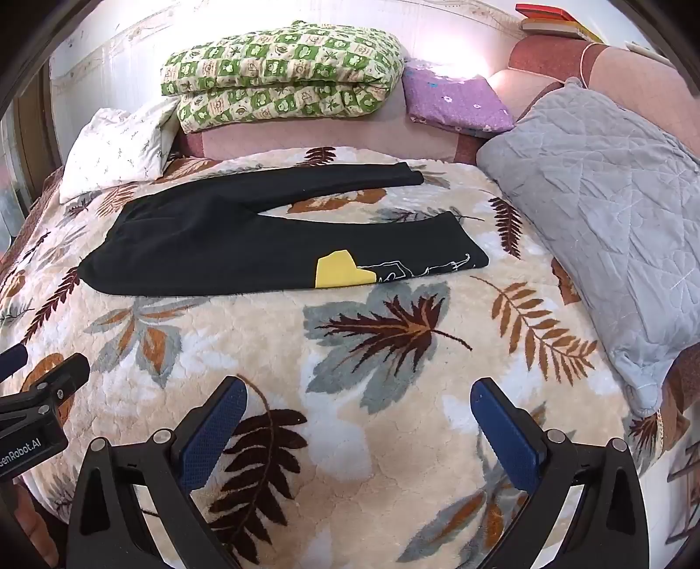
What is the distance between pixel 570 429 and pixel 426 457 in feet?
0.477

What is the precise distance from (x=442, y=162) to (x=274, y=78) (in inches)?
16.67

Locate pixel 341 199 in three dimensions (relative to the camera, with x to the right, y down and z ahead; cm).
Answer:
(-2.4, -15.2, 38.5)

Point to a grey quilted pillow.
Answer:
[603,218]

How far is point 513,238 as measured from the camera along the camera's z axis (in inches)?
14.68

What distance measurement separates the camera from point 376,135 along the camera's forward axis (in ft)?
1.746

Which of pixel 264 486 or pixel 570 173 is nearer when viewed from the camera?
pixel 264 486

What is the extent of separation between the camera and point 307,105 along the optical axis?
0.433 m

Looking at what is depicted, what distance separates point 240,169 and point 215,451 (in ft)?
1.802

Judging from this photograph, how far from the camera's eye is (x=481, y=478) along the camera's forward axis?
0.148 meters

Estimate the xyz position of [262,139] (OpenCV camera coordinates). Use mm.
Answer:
(-219, -372, 513)

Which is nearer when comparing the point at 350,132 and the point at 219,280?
the point at 219,280

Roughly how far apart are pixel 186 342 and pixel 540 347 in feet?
1.130

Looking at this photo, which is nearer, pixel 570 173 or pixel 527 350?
pixel 527 350

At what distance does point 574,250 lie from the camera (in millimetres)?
299

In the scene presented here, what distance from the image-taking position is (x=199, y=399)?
0.175 metres

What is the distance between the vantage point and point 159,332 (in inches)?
8.30

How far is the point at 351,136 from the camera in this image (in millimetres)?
530
